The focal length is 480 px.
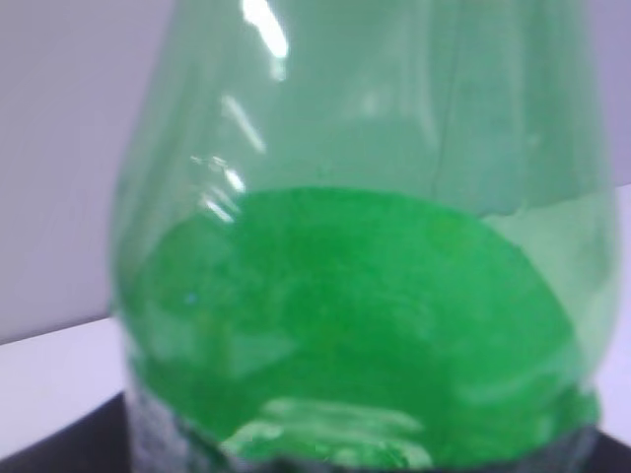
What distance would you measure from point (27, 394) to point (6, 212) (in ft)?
0.370

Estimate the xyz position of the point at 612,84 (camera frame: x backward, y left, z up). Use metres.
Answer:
(-0.521, -0.314, 0.148)

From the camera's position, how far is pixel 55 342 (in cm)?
27.2

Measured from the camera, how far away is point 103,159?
307mm

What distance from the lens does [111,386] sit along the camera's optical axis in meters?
0.247

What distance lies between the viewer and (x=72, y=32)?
26.7cm

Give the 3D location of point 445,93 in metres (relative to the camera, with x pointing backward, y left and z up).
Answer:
(-0.446, -0.116, 0.119)

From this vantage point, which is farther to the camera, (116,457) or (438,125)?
(438,125)

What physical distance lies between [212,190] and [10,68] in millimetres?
145

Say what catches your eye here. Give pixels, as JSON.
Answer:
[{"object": "bottle", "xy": [355, 296]}]

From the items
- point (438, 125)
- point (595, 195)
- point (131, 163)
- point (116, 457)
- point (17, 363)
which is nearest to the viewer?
point (116, 457)

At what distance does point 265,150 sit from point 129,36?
130 mm

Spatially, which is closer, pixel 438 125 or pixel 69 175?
pixel 69 175

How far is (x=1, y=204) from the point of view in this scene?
0.287 m

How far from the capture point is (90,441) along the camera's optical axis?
67 millimetres

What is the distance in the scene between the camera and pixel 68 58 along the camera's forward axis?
271 mm

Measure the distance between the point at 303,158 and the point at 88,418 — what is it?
331 mm

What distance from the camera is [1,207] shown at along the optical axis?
0.941 ft
